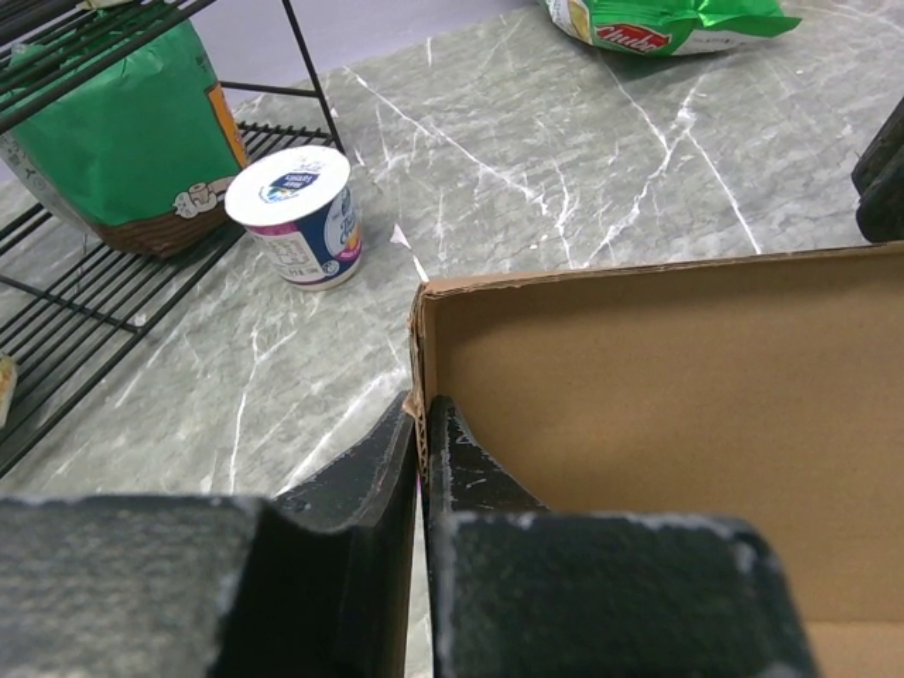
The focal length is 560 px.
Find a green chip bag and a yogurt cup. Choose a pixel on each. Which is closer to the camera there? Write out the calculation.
Green chip bag: pixel (639, 27), depth: about 40.1 cm
Yogurt cup: pixel (290, 198), depth: about 30.3 cm
Depths: 30.3 < 40.1
Closer to the camera: yogurt cup
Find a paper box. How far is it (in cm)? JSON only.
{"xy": [732, 387], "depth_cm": 16.1}
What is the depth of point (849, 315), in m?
0.15
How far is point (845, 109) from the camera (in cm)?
38.0
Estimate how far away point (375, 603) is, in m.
0.07
